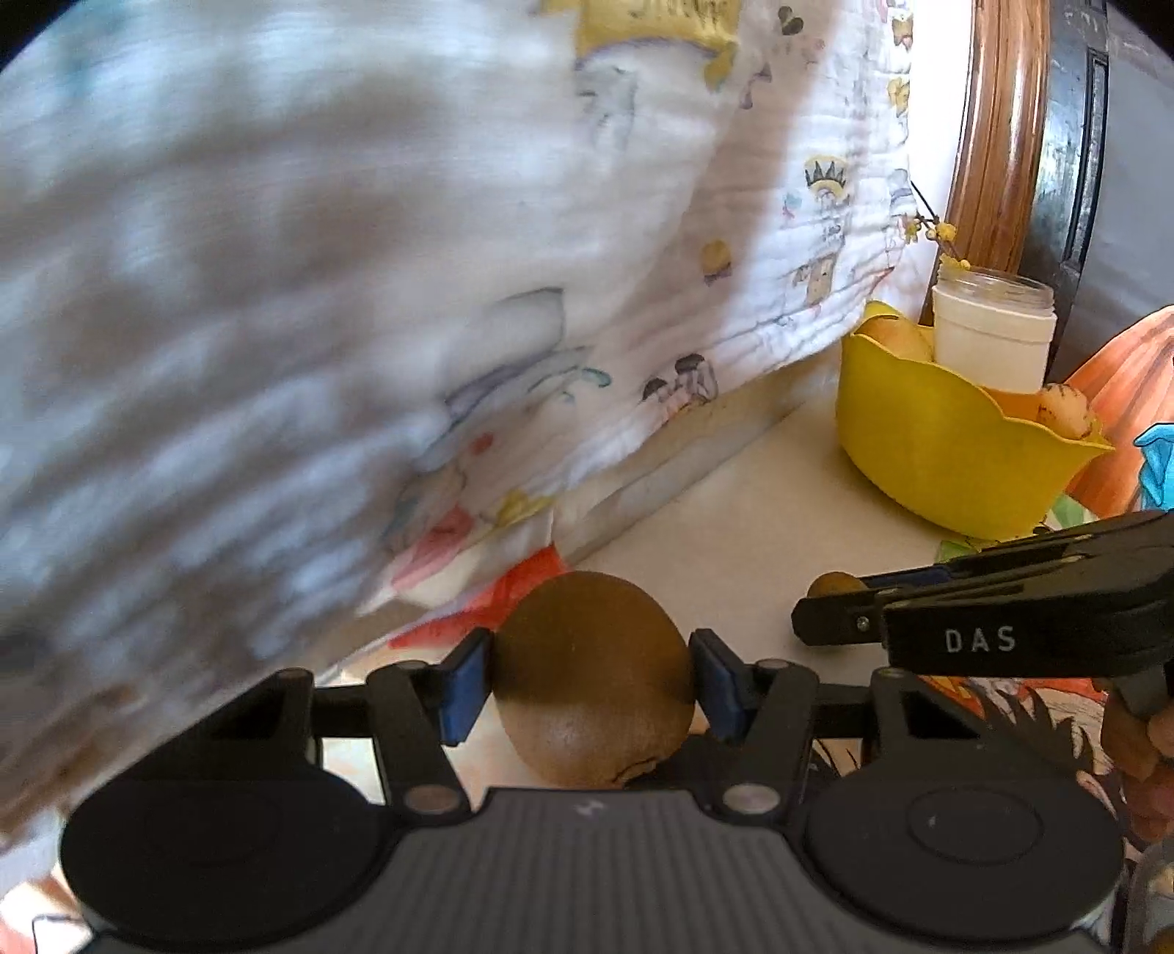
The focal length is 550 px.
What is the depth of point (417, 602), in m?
0.163
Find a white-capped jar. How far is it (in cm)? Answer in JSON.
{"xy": [992, 319], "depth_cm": 22.8}
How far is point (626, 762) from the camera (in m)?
0.123
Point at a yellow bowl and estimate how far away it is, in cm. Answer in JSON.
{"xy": [923, 432], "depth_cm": 25.5}
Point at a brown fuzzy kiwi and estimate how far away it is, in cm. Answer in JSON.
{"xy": [593, 667], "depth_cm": 12.9}
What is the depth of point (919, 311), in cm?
39.8
